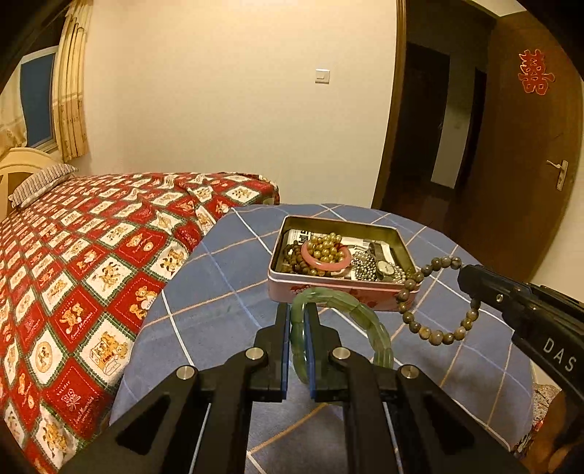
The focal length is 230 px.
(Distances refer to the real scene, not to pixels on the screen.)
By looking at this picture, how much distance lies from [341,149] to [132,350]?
4.773 feet

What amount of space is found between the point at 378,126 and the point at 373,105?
0.471 feet

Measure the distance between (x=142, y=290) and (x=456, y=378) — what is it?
0.442m

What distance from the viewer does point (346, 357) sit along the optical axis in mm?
76

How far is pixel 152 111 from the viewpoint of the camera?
132.1cm

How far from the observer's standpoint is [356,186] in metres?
1.451

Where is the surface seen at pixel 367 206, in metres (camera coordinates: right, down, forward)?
(0.520, -0.318, 1.519)

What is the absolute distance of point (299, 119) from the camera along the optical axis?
126.0 centimetres

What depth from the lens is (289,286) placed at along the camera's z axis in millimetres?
266

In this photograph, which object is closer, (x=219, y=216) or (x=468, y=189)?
(x=219, y=216)

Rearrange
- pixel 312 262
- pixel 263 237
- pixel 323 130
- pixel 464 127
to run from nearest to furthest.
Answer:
pixel 312 262 → pixel 263 237 → pixel 323 130 → pixel 464 127

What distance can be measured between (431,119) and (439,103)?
11.07 inches

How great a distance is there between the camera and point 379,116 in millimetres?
1141

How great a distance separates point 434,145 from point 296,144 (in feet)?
7.457

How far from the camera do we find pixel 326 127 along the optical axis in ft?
4.113

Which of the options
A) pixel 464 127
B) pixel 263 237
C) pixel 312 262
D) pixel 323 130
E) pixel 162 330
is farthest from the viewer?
pixel 464 127

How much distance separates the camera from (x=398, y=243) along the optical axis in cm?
35.3

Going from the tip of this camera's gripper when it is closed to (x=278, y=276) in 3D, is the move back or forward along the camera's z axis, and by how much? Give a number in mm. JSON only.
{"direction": "forward", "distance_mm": 131}

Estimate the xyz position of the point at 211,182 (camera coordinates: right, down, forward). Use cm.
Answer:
(-24.2, -20.3, 60.6)

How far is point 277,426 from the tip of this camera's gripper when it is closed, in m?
0.125

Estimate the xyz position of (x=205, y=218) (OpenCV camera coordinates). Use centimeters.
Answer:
(-18.4, -6.9, 44.0)

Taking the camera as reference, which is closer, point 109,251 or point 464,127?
point 109,251

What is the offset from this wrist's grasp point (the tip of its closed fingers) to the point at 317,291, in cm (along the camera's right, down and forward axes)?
(1.4, -1.2, -0.2)

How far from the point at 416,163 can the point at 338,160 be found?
76.77 inches

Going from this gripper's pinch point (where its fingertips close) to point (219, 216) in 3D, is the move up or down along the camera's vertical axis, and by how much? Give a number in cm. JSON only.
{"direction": "up", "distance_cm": 10.9}

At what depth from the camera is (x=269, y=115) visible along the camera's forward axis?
1.272 m

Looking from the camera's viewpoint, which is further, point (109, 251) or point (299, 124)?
point (299, 124)
